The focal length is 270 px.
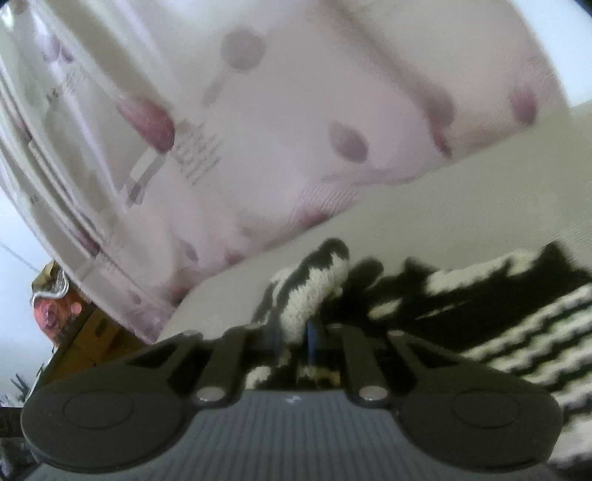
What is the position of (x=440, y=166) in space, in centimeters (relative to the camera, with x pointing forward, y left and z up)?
(37.5, -23.5, 12.2)

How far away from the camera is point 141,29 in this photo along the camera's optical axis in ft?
1.049

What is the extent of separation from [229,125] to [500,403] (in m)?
0.476

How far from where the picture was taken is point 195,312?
0.620 m

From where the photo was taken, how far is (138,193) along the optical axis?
1.985ft

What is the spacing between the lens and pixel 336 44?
30.9 cm

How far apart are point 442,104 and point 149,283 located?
2.810 ft

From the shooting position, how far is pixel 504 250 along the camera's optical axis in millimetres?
184

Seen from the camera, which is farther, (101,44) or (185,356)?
(101,44)

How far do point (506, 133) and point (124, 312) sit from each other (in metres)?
1.341

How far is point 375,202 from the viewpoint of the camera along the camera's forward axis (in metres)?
0.423

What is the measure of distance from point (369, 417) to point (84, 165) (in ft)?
2.618

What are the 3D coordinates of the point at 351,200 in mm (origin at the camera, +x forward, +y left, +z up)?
(470, -107, 76)

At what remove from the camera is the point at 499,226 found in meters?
0.206

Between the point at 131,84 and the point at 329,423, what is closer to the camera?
the point at 329,423

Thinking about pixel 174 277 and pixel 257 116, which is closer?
pixel 257 116

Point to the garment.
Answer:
(518, 325)

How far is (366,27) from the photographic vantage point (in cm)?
26.3
